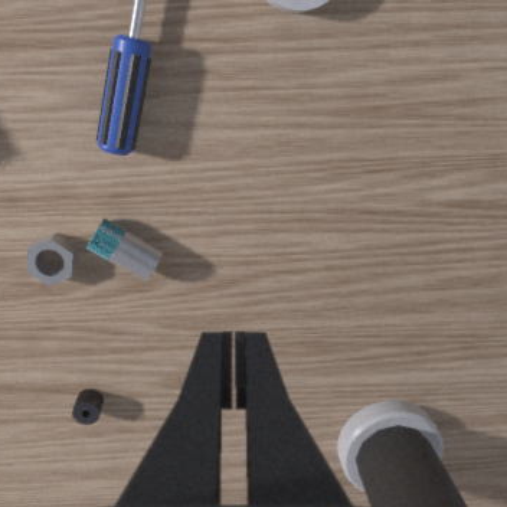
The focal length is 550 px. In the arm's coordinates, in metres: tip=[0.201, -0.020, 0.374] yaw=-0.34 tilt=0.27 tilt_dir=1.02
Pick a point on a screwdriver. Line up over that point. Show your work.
Screwdriver: pixel (124, 88)
Where the gripper would land: (211, 154)
Error right in the picture ≈ -0.057 m
Error up in the picture ≈ 0.047 m
Picture right, in the arm's axes = (cos(yaw), sin(yaw)) = (cos(-0.34), sin(-0.34)) = (0.943, -0.333)
Picture up, in the arm's axes = (-sin(yaw), cos(yaw)) = (0.333, 0.943)
Move = error right × picture right + error up × picture up = -0.057 × (0.943, -0.333) + 0.047 × (0.333, 0.943) = (-0.038, 0.063) m
Goal = tip + move = (0.201, -0.020) + (-0.038, 0.063) = (0.163, 0.043) m
Length of the move = √((-0.038)² + 0.063²) = 0.074 m
Lined up already (within 0.02 m)? 0.074 ≥ 0.02, so no
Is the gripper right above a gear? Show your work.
Gear: pixel (88, 406)
Where the gripper would land: (211, 154)
Error right in the picture ≈ -0.103 m
Error up in the picture ≈ -0.199 m
Picture right, in the arm's axes = (cos(yaw), sin(yaw)) = (cos(-0.34), sin(-0.34)) = (0.943, -0.333)
Picture up, in the arm's axes = (-sin(yaw), cos(yaw)) = (0.333, 0.943)
Move = error right × picture right + error up × picture up = -0.103 × (0.943, -0.333) + (-0.199) × (0.333, 0.943) = (-0.163, -0.153) m
Goal = tip + move = (0.201, -0.020) + (-0.163, -0.153) = (0.038, -0.173) m
Length of the move = √((-0.163)² + (-0.153)²) = 0.224 m
Lined up (within 0.02 m)? 0.224 ≥ 0.02, so no
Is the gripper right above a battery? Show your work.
Battery: pixel (124, 249)
Where the gripper would land: (211, 154)
Error right in the picture ≈ -0.065 m
Error up in the picture ≈ -0.063 m
Picture right, in the arm's axes = (cos(yaw), sin(yaw)) = (cos(-0.34), sin(-0.34)) = (0.943, -0.333)
Picture up, in the arm's axes = (-sin(yaw), cos(yaw)) = (0.333, 0.943)
Move = error right × picture right + error up × picture up = -0.065 × (0.943, -0.333) + (-0.063) × (0.333, 0.943) = (-0.082, -0.038) m
Goal = tip + move = (0.201, -0.020) + (-0.082, -0.038) = (0.119, -0.058) m
Length of the move = √((-0.082)² + (-0.038)²) = 0.090 m
Lined up (within 0.02 m)? 0.090 ≥ 0.02, so no
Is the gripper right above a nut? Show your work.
Nut: pixel (45, 270)
Where the gripper would land: (211, 154)
Error right in the picture ≈ -0.126 m
Error up in the picture ≈ -0.084 m
Picture right, in the arm's axes = (cos(yaw), sin(yaw)) = (cos(-0.34), sin(-0.34)) = (0.943, -0.333)
Picture up, in the arm's axes = (-sin(yaw), cos(yaw)) = (0.333, 0.943)
Move = error right × picture right + error up × picture up = -0.126 × (0.943, -0.333) + (-0.084) × (0.333, 0.943) = (-0.147, -0.037) m
Goal = tip + move = (0.201, -0.020) + (-0.147, -0.037) = (0.054, -0.057) m
Length of the move = √((-0.147)² + (-0.037)²) = 0.152 m
Lined up (within 0.02 m)? 0.152 ≥ 0.02, so no
